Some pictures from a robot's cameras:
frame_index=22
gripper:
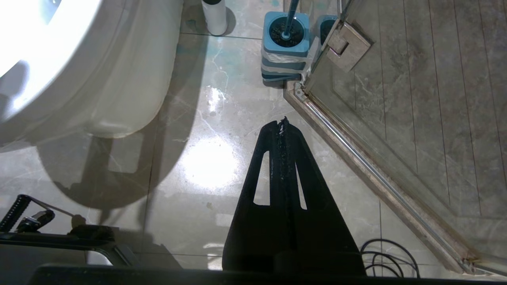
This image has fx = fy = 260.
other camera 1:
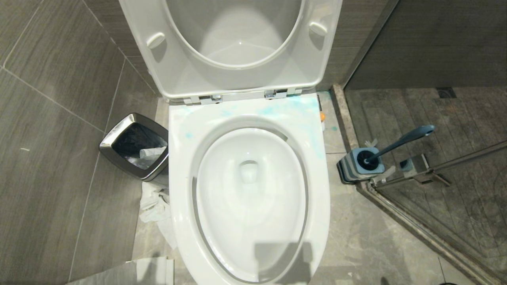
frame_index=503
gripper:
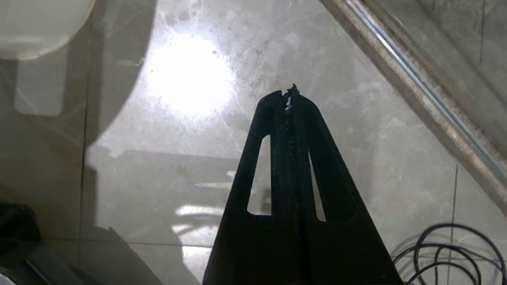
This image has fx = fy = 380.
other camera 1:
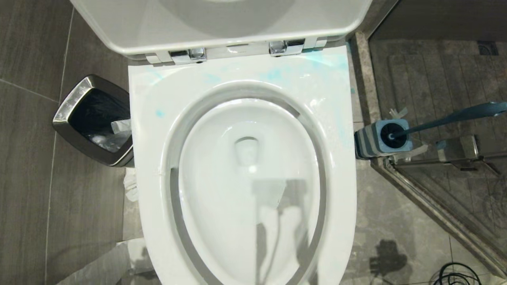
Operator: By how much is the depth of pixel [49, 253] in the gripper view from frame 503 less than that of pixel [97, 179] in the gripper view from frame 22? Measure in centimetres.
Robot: 23.2 cm.
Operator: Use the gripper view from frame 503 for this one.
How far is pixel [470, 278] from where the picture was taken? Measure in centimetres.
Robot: 59.2 cm.
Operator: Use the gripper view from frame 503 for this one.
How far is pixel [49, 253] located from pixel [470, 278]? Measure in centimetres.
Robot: 59.3 cm.
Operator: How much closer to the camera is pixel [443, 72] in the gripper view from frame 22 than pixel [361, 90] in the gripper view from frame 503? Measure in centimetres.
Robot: 23.4 cm.
